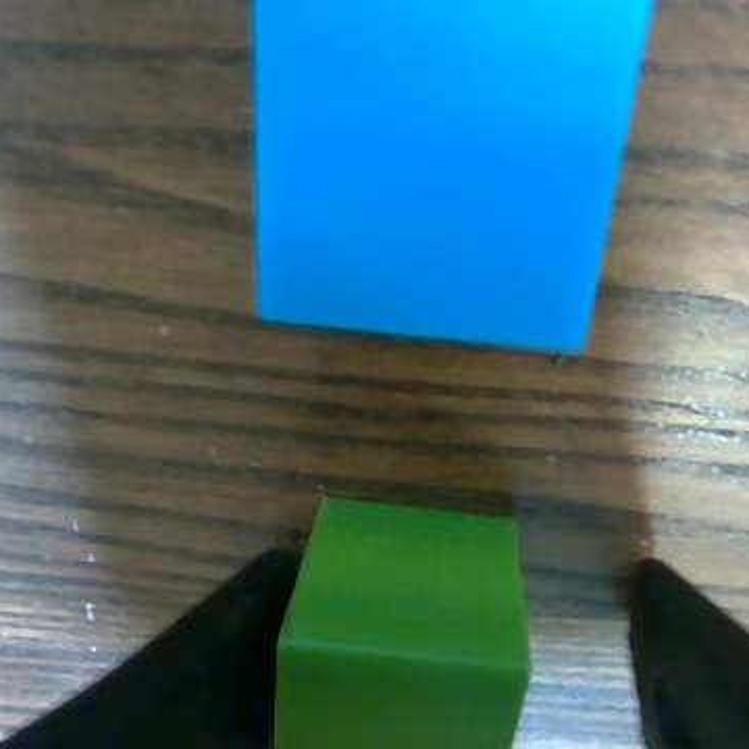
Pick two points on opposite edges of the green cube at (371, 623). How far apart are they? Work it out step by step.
Real size ≈ 2.6 cm
Edges: (283, 623), (527, 623)
Size in the image = 527 - 283 = 244 px
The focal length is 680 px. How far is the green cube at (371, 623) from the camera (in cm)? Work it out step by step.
Depth = focal length · real size / size in the image = 680 · 2.6 / 244 = 7.2 cm
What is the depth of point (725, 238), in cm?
7.7
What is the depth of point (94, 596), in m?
0.098
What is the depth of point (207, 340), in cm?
8.2
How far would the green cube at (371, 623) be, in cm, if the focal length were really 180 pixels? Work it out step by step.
Depth = focal length · real size / size in the image = 180 · 2.6 / 244 = 1.9 cm
